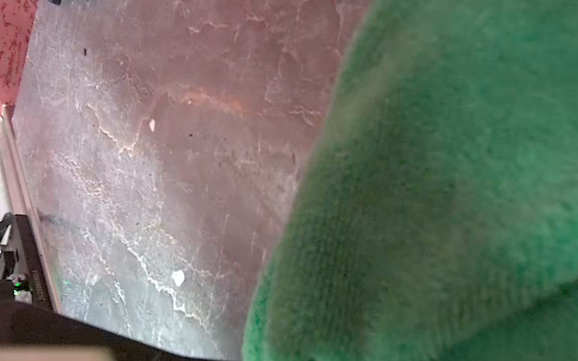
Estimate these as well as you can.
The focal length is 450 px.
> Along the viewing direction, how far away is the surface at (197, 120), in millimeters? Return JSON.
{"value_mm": 203}
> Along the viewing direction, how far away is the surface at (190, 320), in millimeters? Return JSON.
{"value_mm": 190}
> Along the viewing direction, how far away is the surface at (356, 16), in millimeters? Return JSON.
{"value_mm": 137}
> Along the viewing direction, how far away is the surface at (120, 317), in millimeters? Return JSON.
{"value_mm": 242}
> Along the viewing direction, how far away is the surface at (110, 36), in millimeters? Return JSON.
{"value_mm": 301}
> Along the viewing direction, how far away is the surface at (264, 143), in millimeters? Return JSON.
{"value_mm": 165}
